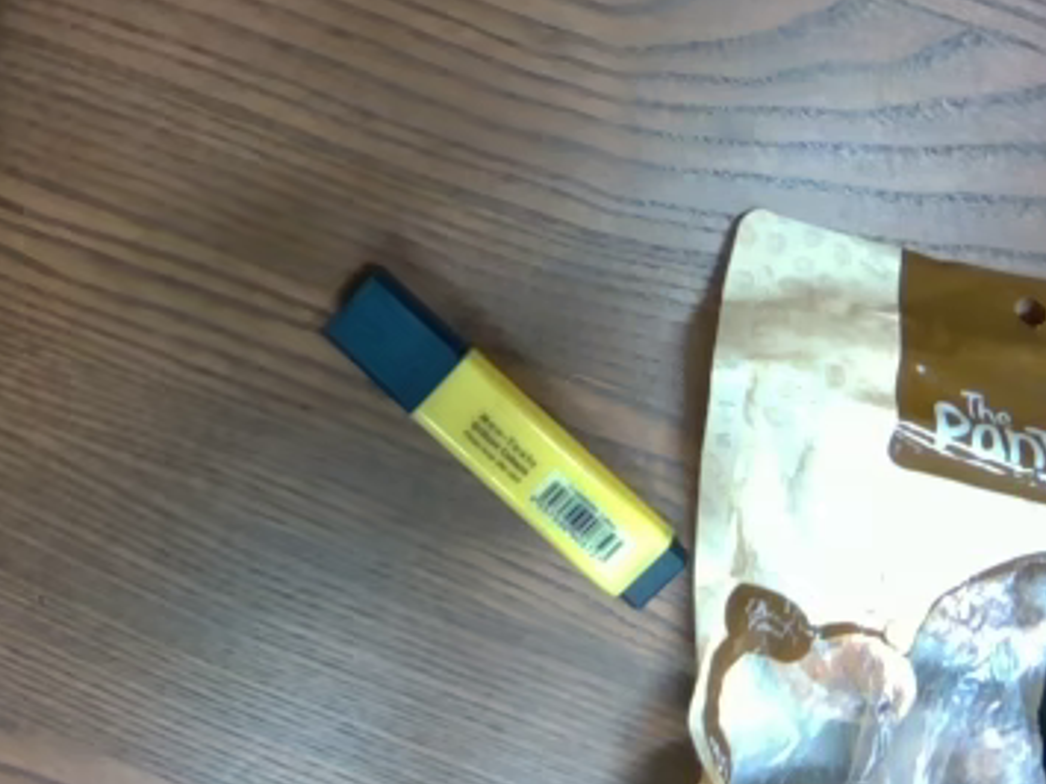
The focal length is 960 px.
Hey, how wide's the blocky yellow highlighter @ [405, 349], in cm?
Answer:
2.4 cm
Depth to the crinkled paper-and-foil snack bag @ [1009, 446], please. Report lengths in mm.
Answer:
224 mm
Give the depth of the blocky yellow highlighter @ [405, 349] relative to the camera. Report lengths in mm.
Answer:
251 mm
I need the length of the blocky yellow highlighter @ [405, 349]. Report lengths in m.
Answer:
0.114 m
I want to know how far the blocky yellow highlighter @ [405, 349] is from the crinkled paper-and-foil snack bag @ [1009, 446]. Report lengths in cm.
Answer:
14.8 cm
